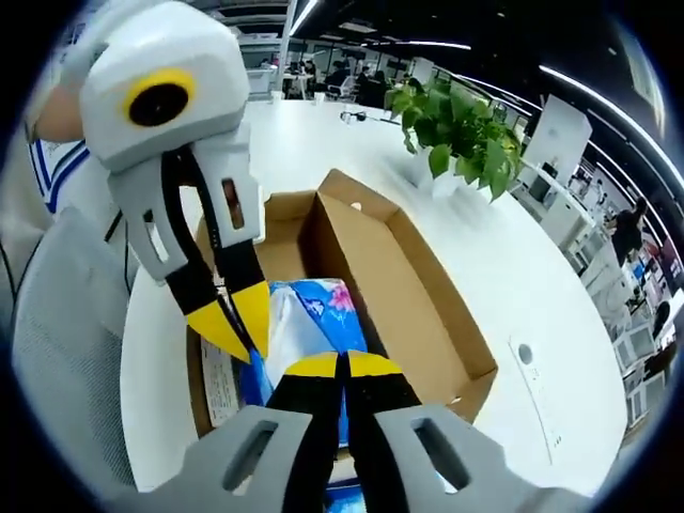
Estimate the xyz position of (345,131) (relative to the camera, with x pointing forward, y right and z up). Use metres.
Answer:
(0.804, 0.011, 0.478)

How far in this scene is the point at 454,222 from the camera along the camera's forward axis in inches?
18.87

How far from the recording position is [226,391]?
0.136m

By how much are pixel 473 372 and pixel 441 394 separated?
0.092 m

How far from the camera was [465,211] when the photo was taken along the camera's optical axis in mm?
531

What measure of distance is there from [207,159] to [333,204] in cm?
21.5

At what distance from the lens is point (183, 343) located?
20.2 cm

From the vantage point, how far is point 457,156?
0.405 meters

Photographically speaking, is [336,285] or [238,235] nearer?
[238,235]

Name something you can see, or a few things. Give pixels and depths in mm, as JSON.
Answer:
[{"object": "round desk port", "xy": [524, 353], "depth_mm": 262}, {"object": "box", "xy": [401, 299], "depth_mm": 242}, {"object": "pack", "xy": [315, 315], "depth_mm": 142}, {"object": "potted plant", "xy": [460, 128], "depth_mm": 369}, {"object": "large white table", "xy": [354, 150], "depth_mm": 670}, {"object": "white carton", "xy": [219, 393], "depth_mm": 133}]

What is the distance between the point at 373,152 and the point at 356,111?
65.7 cm

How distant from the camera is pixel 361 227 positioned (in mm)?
306

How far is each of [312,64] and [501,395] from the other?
633.3 cm

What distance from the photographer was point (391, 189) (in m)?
0.522

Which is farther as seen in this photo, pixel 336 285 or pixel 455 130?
pixel 455 130

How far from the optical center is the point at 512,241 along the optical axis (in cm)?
49.0

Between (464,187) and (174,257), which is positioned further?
(464,187)

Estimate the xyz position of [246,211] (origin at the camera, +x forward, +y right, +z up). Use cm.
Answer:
(10.5, -4.9, 2.1)
